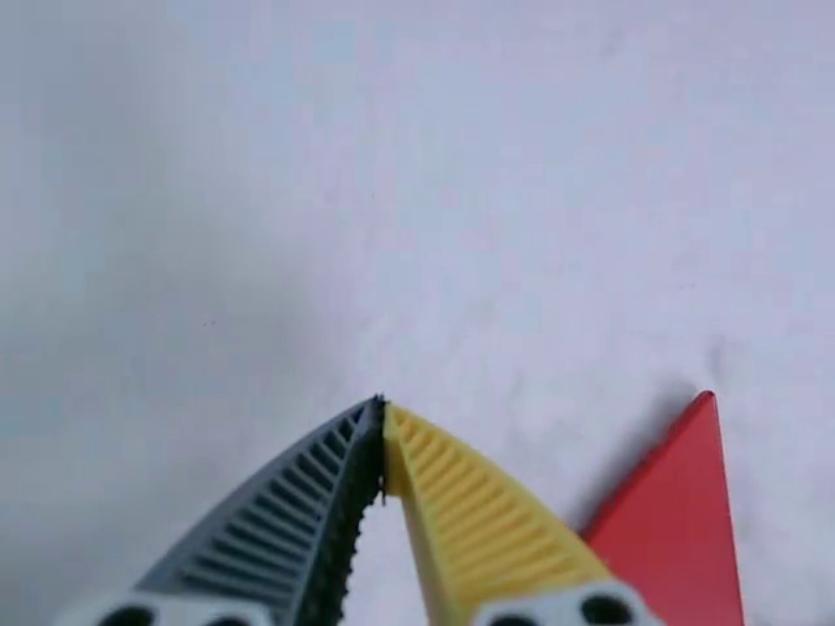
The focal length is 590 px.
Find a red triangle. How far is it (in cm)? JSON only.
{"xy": [672, 523], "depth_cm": 16.1}
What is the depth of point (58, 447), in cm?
16.7
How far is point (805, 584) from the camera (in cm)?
16.4
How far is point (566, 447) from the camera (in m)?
0.171
